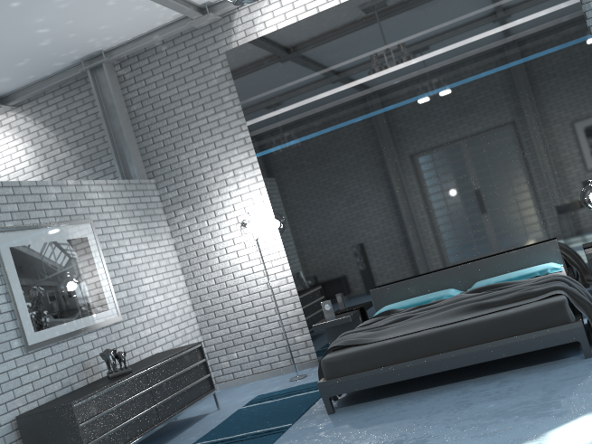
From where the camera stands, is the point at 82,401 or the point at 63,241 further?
the point at 63,241

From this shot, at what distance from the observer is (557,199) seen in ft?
25.1

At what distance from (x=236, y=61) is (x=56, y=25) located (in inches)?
74.0

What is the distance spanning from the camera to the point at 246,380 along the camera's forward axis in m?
8.86

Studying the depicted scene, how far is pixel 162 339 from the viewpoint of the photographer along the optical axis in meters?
8.15

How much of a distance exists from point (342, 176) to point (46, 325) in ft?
11.1

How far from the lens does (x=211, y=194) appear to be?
8.87 metres

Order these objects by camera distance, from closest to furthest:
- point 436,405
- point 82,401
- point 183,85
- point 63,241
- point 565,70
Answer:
1. point 436,405
2. point 82,401
3. point 63,241
4. point 565,70
5. point 183,85

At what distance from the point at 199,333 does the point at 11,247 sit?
309cm

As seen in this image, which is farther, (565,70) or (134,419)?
(565,70)

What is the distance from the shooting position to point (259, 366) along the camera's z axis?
347 inches

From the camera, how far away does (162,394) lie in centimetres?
678

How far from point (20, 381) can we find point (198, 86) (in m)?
4.08

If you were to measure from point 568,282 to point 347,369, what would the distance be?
178cm

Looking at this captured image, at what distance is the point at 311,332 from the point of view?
8449 millimetres

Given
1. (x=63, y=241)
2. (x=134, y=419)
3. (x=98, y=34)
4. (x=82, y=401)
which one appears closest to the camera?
(x=82, y=401)

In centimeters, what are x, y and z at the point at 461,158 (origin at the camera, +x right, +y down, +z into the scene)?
(160, -61, 790)

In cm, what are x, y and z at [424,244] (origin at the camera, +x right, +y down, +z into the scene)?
(127, 23, 804)

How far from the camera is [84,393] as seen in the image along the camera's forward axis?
591cm

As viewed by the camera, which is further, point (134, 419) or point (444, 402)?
point (134, 419)

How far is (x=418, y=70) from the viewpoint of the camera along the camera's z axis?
26.2ft

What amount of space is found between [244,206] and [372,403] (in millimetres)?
3396

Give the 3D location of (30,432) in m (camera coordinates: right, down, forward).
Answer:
(-1.93, 1.53, 5.69)
